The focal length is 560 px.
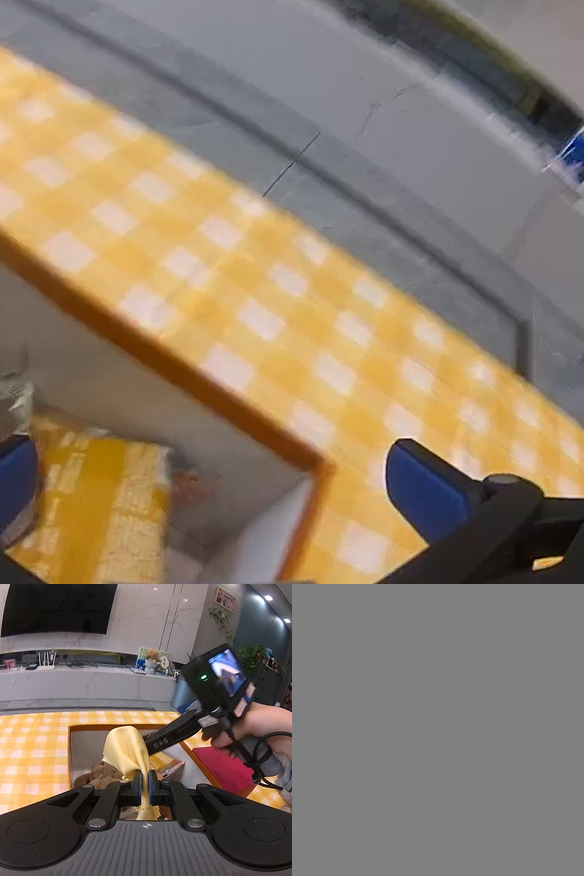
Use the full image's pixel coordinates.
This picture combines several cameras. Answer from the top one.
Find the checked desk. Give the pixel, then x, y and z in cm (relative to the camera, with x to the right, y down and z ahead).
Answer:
(222, 266), at (-4.7, -1.8, 38.7)

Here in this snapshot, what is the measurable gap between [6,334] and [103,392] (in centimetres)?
4.7

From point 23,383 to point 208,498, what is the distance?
3.51 inches

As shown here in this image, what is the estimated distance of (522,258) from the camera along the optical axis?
1.541m

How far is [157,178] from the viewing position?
1.363 feet

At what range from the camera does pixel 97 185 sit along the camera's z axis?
379 millimetres

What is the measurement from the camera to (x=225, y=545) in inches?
8.87

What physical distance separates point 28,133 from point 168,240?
0.140 m

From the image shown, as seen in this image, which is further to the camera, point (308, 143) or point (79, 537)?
point (308, 143)

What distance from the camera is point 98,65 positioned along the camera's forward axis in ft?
4.230

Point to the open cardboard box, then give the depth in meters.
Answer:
(102, 320), 0.181 meters

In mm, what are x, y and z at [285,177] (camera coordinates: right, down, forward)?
(-13, -267, 1310)

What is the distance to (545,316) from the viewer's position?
152.4cm

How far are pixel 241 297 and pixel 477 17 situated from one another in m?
1.451

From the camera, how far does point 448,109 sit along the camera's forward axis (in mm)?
1396

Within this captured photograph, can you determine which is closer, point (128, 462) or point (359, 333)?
point (128, 462)

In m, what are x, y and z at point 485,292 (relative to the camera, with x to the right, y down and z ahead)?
(0.508, -0.002, 1.425)

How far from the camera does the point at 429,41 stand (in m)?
1.538

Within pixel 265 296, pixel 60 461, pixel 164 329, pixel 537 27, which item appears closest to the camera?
pixel 60 461
